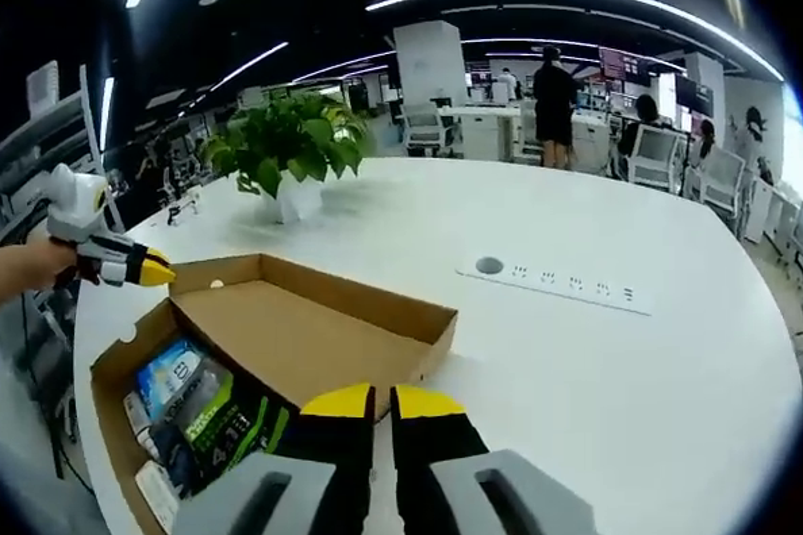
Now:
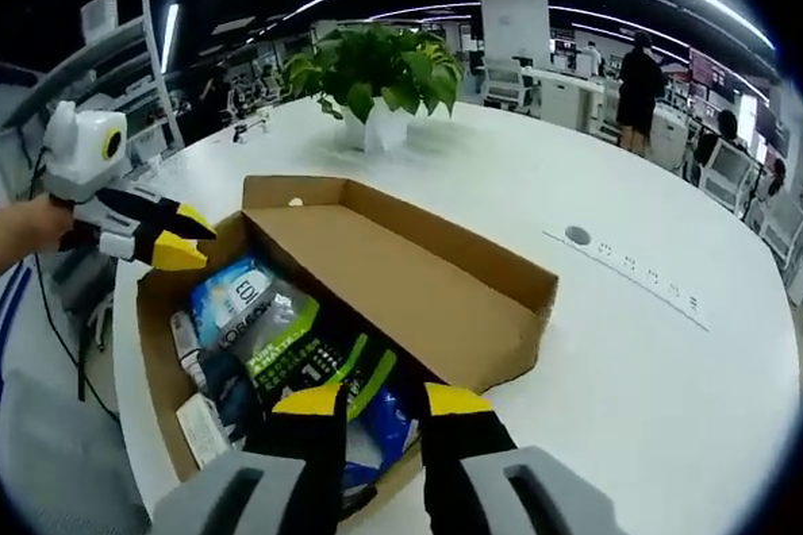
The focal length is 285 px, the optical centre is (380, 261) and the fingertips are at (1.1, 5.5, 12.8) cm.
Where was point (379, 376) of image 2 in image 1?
[278, 430]
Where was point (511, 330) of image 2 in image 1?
[408, 370]
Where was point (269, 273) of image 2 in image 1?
[199, 352]
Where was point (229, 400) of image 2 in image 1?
[176, 464]
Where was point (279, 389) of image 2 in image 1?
[210, 450]
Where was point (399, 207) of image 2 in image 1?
[306, 274]
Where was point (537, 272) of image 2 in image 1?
[436, 310]
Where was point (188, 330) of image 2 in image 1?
[139, 409]
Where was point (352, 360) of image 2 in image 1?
[259, 419]
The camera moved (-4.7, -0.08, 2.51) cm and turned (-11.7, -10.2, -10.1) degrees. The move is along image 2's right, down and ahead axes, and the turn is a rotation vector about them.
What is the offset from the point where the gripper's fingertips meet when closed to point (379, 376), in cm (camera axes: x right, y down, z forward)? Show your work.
Match in image 1: (278, 430)
Lens distortion: too large to triangulate
Estimated depth ≈ 14.5 cm
Right of the camera ≈ -0.1 cm
Down from the camera ≈ 6.2 cm
Offset = (right, down, depth) − fingertips = (-0.1, 6.2, 14.5) − (1.1, 5.5, 12.8) = (-1.2, 0.7, 1.7) cm
Between the fingers? no
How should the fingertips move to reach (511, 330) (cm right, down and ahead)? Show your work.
Match in image 1: (408, 370)
Lens distortion: too large to triangulate
Estimated depth ≈ 19.4 cm
Right of the camera ≈ 9.8 cm
Down from the camera ≈ 5.2 cm
Offset = (right, down, depth) − fingertips = (9.8, 5.2, 19.4) − (1.1, 5.5, 12.8) = (8.7, -0.3, 6.6) cm
Between the fingers? no
